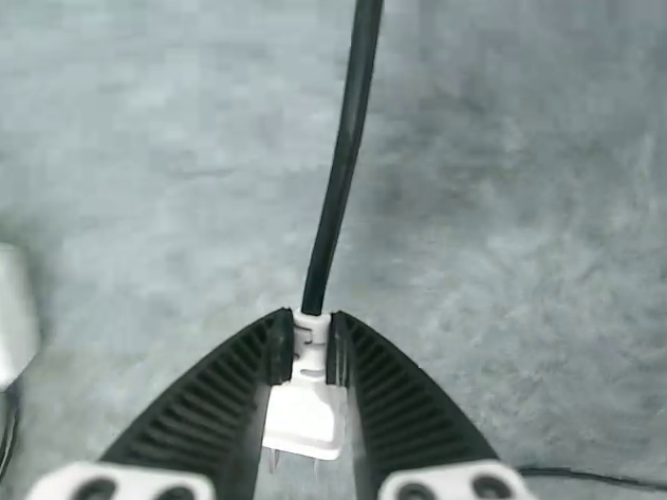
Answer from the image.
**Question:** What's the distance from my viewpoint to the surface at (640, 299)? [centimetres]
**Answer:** 17.1 cm

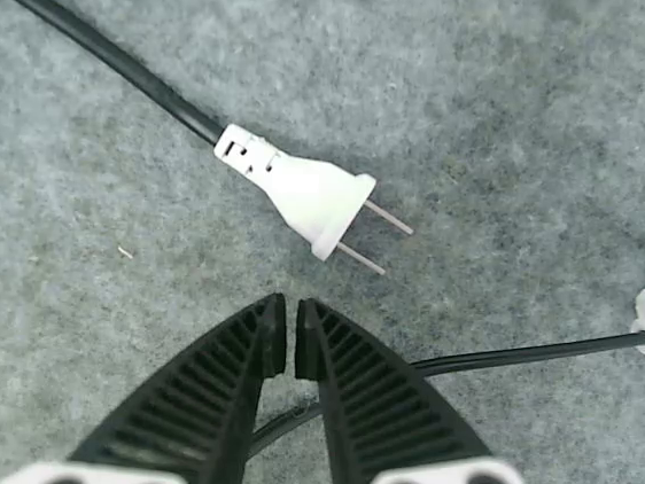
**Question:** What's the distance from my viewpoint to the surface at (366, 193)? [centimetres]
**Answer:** 12.7 cm

